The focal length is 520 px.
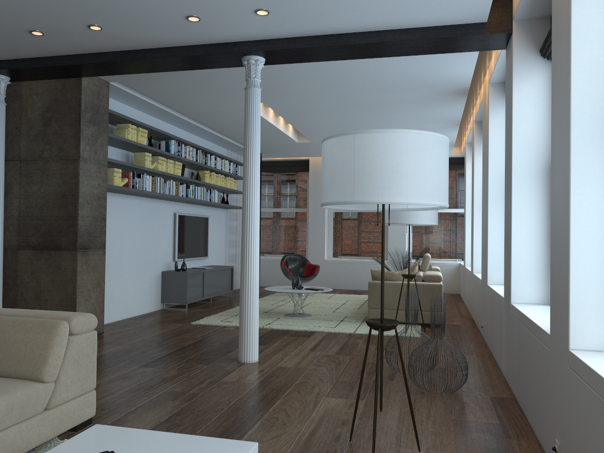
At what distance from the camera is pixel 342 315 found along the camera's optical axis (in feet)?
25.6

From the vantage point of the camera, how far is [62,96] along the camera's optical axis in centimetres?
581

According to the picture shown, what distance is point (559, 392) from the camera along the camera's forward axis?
2.64 metres

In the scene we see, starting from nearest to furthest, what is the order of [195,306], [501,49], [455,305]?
[501,49] < [195,306] < [455,305]

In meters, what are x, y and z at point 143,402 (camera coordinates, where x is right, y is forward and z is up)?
(-1.12, 3.70, -1.25)

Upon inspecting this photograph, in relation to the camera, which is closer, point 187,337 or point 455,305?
point 187,337

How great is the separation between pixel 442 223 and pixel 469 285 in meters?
3.19

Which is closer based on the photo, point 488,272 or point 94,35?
point 94,35

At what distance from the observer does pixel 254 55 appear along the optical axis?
4935mm

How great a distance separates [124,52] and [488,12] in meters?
3.38

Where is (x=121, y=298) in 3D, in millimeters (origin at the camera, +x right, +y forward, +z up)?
(-2498, 7251, -1002)

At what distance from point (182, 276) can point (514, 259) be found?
540 cm

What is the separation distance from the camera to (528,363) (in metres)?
3.45

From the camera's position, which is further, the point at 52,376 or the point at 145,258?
the point at 145,258

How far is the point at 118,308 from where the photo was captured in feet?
23.6

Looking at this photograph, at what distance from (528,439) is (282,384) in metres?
1.86

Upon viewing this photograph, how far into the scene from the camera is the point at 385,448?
2958 mm

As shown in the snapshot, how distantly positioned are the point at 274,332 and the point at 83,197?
2726 millimetres

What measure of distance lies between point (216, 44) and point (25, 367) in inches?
130

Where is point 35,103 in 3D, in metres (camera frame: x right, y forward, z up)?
(-3.00, 5.89, 1.39)

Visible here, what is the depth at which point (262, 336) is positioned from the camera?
244 inches

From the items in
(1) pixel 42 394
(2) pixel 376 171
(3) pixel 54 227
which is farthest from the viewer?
(3) pixel 54 227

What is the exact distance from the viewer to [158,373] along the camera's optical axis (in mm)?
4496
